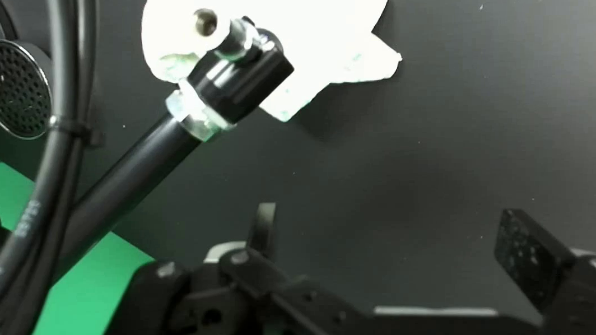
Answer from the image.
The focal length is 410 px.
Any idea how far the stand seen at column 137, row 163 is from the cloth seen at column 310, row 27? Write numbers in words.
one hundred seventy-two millimetres
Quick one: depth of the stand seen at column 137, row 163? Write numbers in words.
one hundred eighty-four millimetres
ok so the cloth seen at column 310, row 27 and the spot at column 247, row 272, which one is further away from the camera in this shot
the cloth seen at column 310, row 27
